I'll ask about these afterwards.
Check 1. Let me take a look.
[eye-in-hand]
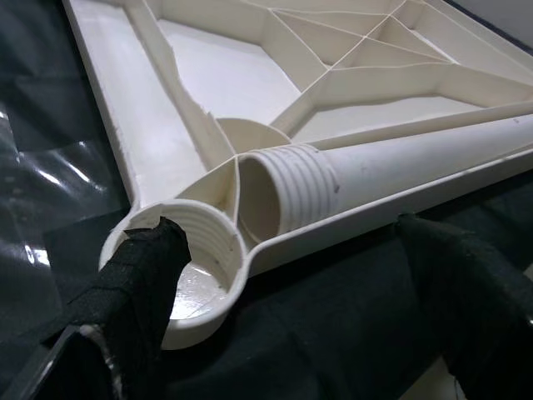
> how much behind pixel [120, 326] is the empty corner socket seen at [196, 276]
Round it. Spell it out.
Eight centimetres
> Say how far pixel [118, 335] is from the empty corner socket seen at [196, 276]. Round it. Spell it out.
Nine centimetres
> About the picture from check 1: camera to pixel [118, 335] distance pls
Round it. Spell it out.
Six centimetres
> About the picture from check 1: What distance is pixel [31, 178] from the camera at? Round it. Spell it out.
Seventeen centimetres
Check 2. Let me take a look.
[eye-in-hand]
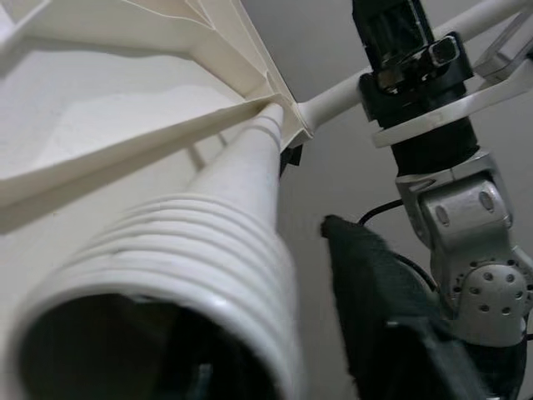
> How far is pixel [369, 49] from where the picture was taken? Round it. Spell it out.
Twenty centimetres
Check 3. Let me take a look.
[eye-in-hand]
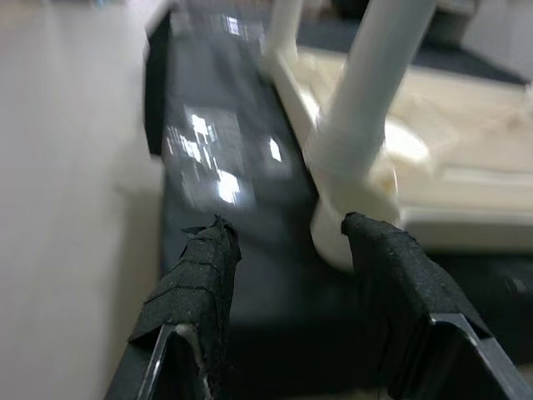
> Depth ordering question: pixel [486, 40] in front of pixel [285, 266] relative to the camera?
No
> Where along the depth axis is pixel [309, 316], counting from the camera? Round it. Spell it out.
Seventeen centimetres
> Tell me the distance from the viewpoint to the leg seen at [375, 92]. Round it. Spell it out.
Twenty centimetres
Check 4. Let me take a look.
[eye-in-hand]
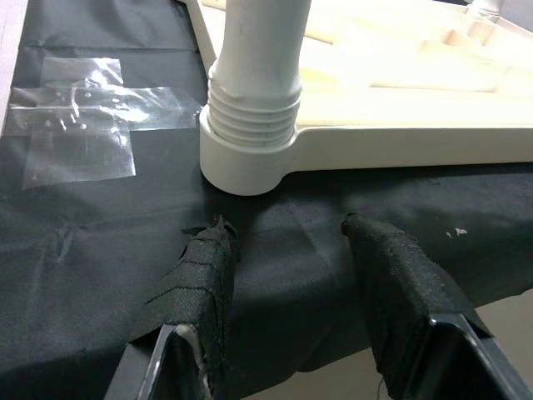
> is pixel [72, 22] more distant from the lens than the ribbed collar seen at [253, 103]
Yes
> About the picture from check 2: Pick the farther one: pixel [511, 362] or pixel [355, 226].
Pixel [511, 362]
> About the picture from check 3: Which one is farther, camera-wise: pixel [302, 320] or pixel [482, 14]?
Pixel [482, 14]
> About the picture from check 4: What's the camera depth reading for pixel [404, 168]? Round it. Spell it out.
Twenty-three centimetres
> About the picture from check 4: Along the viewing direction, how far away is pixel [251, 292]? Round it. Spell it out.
Fourteen centimetres
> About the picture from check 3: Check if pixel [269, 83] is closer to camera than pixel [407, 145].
No
